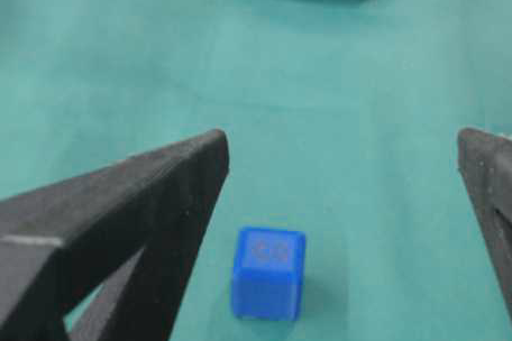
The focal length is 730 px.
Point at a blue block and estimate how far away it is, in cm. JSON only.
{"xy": [267, 270], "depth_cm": 39.8}
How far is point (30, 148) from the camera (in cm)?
49.5
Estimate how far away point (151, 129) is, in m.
0.530
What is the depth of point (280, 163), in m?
0.524
